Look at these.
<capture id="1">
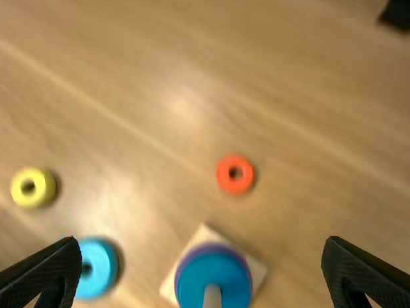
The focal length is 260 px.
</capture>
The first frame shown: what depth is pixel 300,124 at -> 31.8 cm
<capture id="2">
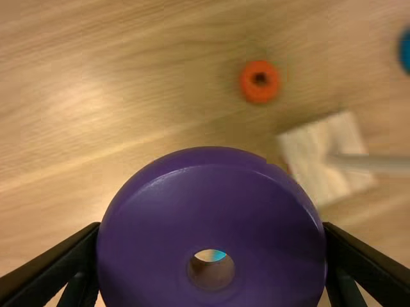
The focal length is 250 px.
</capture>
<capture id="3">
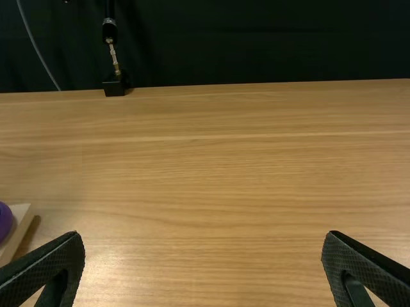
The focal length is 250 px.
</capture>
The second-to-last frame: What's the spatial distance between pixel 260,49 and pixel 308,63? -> 5.6 cm
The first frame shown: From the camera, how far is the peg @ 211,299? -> 19.7 cm
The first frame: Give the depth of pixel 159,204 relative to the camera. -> 30.2 cm
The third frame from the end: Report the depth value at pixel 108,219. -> 29.9 cm
